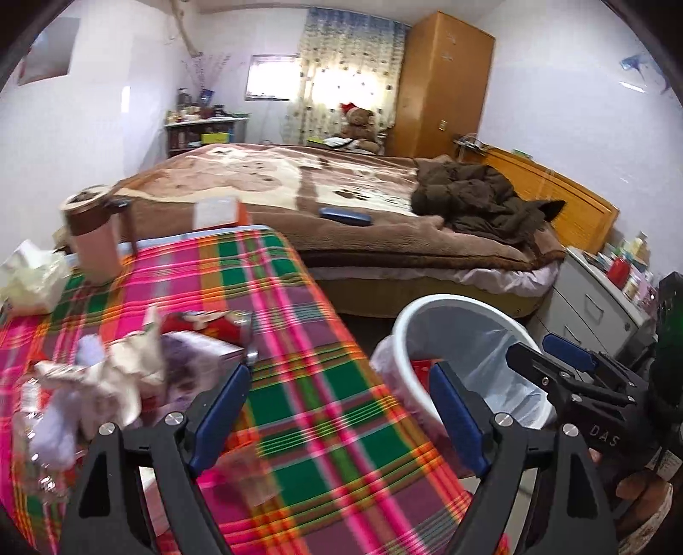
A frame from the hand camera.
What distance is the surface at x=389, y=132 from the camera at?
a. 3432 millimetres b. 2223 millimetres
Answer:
b. 2223 millimetres
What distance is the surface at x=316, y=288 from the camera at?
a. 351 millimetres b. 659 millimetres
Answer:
a. 351 millimetres
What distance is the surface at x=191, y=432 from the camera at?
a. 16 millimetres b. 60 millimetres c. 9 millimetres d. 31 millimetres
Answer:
b. 60 millimetres
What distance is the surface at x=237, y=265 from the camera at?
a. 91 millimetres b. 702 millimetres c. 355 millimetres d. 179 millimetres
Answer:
c. 355 millimetres
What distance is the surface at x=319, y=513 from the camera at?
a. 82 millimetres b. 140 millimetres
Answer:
b. 140 millimetres
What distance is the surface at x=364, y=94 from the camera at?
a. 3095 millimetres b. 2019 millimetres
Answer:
b. 2019 millimetres
